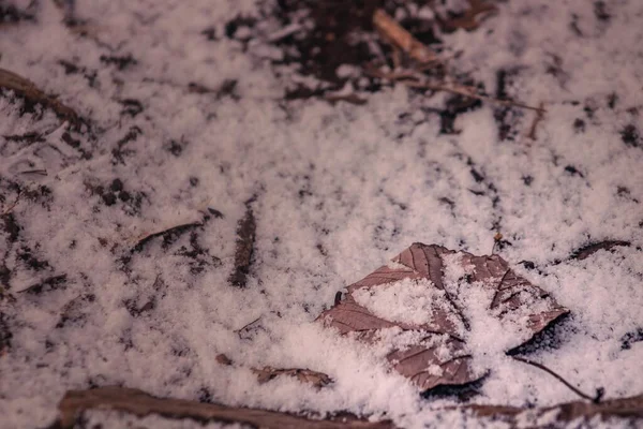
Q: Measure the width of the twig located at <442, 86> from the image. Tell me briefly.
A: Looks like 0.4 centimeters.
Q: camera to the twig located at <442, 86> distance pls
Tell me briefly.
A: Around 32.0 centimeters.
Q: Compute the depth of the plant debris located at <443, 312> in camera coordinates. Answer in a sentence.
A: I'd say 24.0 centimeters.
